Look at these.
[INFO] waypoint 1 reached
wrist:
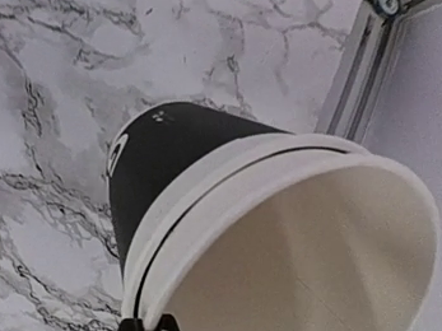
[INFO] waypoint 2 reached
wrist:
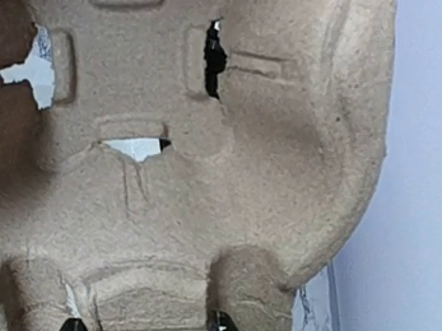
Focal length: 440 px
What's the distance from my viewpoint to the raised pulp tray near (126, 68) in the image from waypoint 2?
0.112 m
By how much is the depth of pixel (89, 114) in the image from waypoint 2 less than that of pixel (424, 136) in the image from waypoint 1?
0.237 m
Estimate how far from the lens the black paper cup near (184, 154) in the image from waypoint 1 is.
0.118 m
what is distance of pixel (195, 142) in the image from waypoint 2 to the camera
0.120 m
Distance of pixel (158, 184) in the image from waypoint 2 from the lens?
0.110 m
